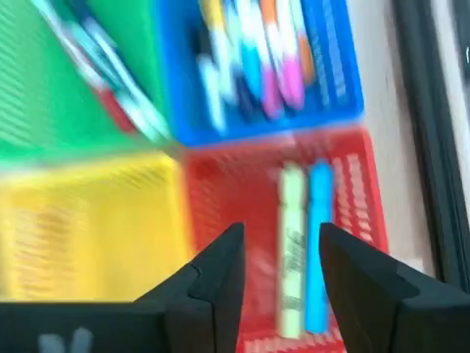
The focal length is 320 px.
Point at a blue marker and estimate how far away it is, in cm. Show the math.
Pixel: (321, 175)
Opposite edges: (315, 333), (322, 162)
Span in pixels = √((322 − 315)² + (333 − 162)²) = 171 px
Physical span ≈ 11.9 cm
Depth = focal length × physical span / span in pixels = 320 × 11.9 / 171 = 22.3 cm
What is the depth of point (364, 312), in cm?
7.2
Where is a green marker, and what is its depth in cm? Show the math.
Pixel: (293, 185)
Opposite edges: (279, 250), (304, 251)
Span in pixels = √((304 − 279)² + (251 − 250)²) = 25 px
Physical span ≈ 1.8 cm
Depth = focal length × physical span / span in pixels = 320 × 1.8 / 25 = 23.0 cm
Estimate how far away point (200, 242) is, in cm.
21.6
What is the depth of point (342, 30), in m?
0.20
